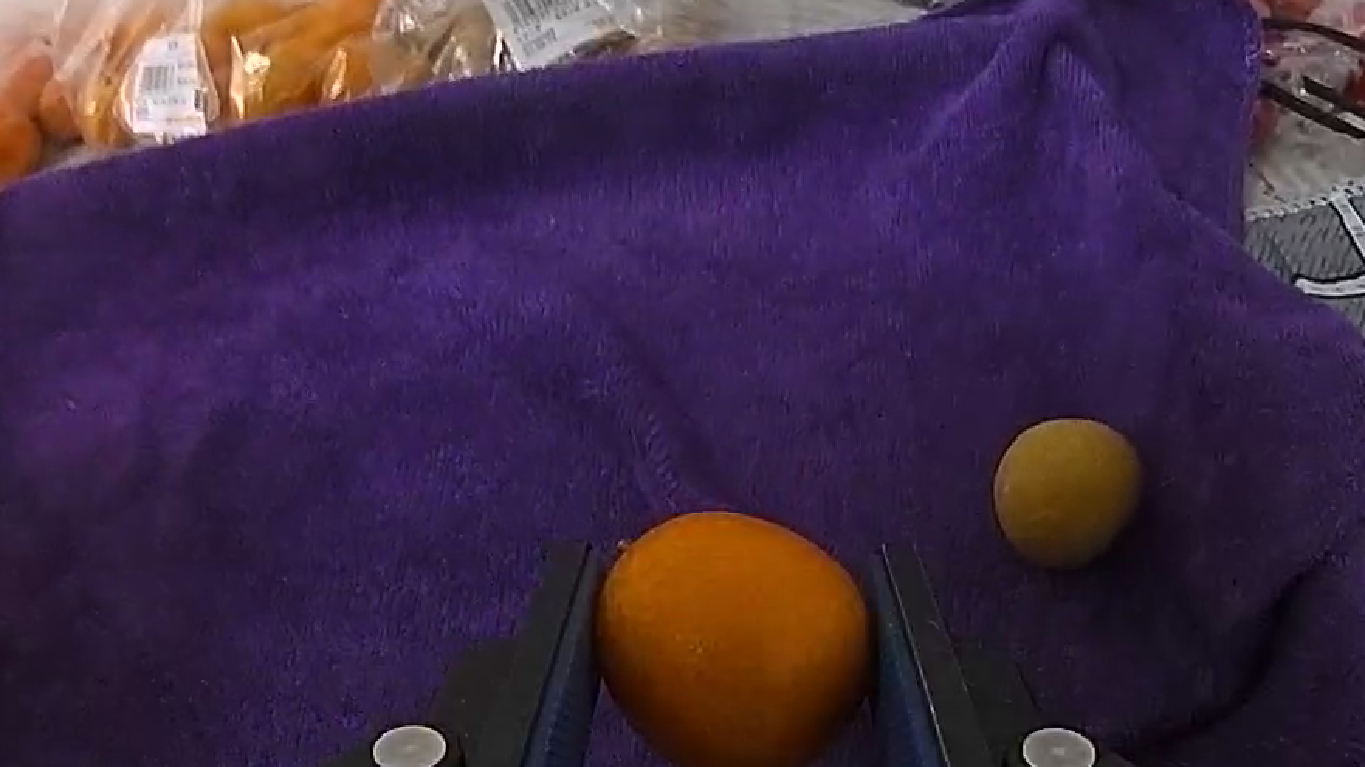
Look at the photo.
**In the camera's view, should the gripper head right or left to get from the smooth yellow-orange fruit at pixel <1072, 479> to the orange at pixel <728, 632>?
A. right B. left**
B

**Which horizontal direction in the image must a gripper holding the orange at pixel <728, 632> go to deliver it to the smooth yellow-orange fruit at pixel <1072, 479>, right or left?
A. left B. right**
B

